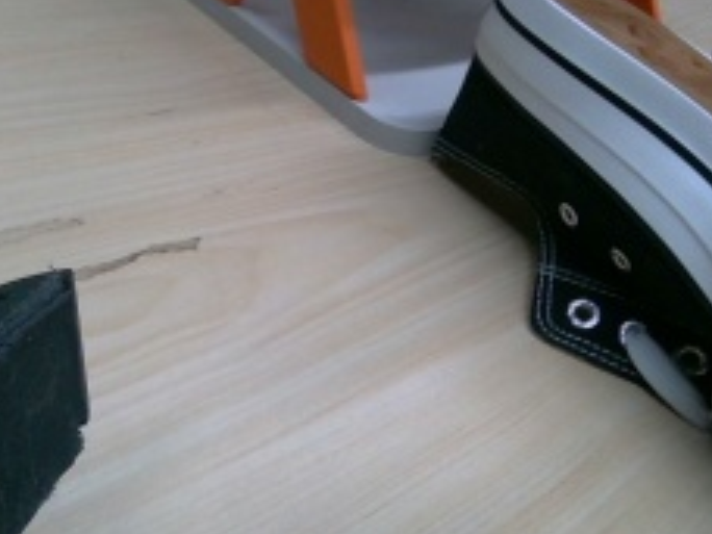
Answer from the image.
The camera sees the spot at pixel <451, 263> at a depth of 22.7 centimetres.
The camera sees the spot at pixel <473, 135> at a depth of 24.7 centimetres.
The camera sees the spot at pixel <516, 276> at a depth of 22.9 centimetres.
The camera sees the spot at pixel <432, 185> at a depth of 26.3 centimetres.
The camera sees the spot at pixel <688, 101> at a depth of 18.0 centimetres.
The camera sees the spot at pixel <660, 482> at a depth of 17.3 centimetres.
